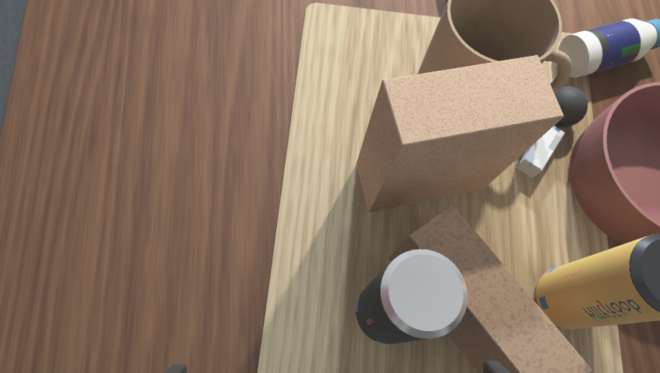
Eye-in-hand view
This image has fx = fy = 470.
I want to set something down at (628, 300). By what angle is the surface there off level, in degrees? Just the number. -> 90
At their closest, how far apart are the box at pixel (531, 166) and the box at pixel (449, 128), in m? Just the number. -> 0.040
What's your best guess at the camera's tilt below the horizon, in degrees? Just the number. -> 70
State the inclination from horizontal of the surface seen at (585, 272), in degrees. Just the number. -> 90
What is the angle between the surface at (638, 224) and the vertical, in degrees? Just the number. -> 1
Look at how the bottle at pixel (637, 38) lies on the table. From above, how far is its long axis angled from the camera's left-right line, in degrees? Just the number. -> 19
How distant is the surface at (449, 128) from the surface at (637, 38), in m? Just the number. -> 0.307
